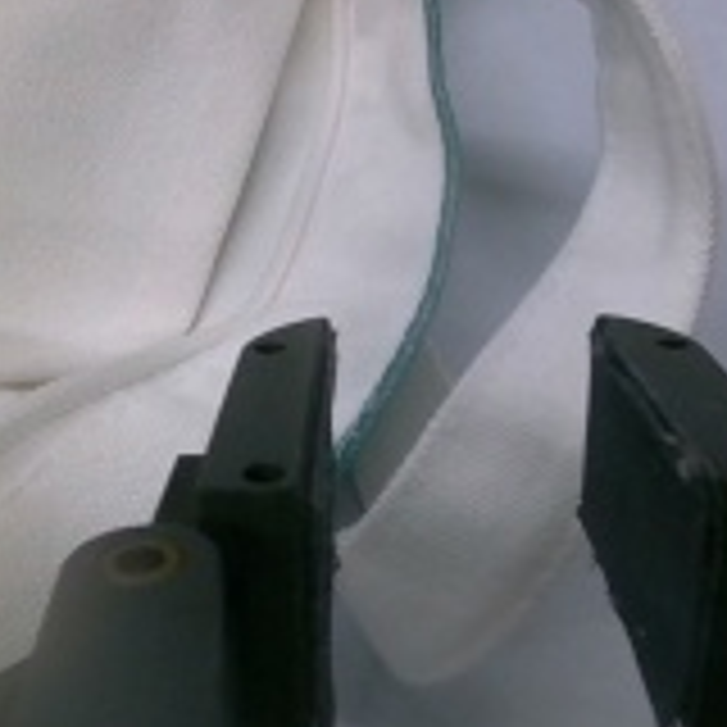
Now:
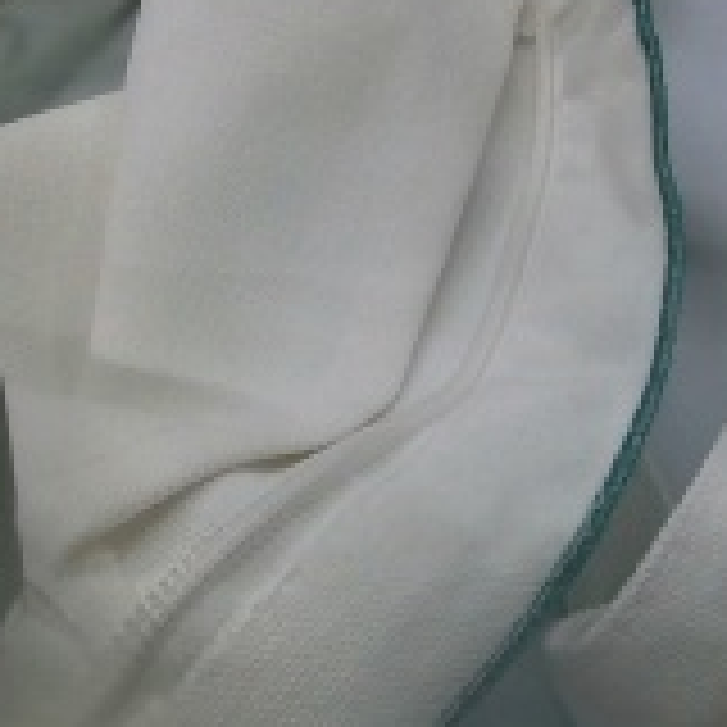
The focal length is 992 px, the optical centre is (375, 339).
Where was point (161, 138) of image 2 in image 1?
out of view
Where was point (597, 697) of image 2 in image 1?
[375, 597]
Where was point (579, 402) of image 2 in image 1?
[359, 313]
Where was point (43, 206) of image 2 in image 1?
out of view
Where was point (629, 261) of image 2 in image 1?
[412, 180]
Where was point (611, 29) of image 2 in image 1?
out of view
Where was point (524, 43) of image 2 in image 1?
out of view
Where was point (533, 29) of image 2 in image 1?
out of view
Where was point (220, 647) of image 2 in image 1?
out of view
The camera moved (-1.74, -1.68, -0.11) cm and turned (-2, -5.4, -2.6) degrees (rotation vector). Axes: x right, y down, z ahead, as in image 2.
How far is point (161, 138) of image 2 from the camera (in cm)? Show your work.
In image 1: out of view, so can't triangulate
Estimated depth ≈ 16.8 cm
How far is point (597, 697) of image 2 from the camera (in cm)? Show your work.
In image 1: (375, 597)
Lens distortion: small
Corrected for the turn = (375, 597) rotated by (2, 5.4, 2.6) degrees = (457, 563)
Parallax in x = 457 - 597 = -140 px
Pixels from centre = 457 - 375 = 82 px
Depth = (focal length · move right - pixels from centre · move ahead) / parallax = (992 · (-1.74) - 82 · (-0.11)) / (-140) = (-1726.08 - (-9.02)) / (-140) = -1717.06 / (-140) = 12.3 cm
